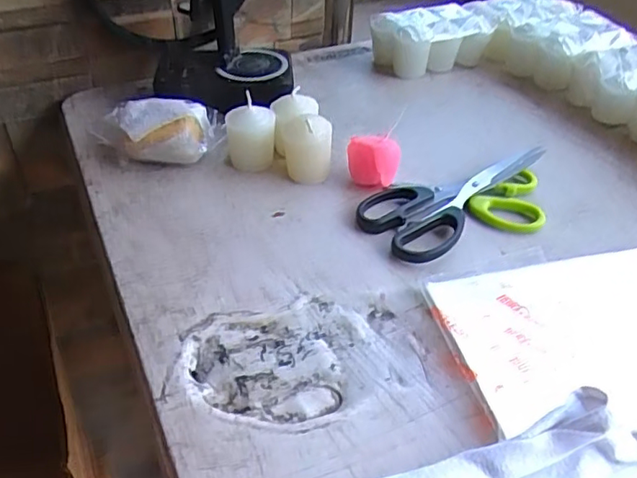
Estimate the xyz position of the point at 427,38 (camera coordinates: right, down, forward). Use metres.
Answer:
(0.105, -0.193, 0.557)

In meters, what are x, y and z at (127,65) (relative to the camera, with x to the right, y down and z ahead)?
(-0.201, -0.183, 0.600)

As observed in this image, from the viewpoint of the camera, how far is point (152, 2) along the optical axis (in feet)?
1.90

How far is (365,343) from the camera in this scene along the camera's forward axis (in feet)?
1.11

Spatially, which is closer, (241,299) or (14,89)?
(241,299)

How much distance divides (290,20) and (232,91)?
0.18 meters

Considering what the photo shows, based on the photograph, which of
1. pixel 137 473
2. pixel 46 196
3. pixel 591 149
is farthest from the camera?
pixel 137 473

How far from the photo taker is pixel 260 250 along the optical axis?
389 mm

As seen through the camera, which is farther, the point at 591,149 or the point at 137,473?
the point at 137,473

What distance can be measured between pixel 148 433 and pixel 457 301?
75.0 centimetres

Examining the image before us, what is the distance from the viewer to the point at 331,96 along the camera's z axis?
543 millimetres

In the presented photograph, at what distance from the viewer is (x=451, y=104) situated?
544 millimetres

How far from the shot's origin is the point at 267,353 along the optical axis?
331 mm

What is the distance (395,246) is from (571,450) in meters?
0.16

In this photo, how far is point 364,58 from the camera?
624 millimetres

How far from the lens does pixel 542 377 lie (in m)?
0.30

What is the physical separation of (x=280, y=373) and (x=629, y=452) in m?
0.17

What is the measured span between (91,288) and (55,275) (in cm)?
4.5

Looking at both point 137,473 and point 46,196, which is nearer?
point 46,196

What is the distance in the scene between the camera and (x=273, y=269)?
0.37m

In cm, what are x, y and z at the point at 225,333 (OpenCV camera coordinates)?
(-5.4, 5.5, 33.9)

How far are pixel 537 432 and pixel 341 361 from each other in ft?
0.35

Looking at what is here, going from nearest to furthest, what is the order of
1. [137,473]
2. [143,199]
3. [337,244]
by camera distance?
[337,244]
[143,199]
[137,473]
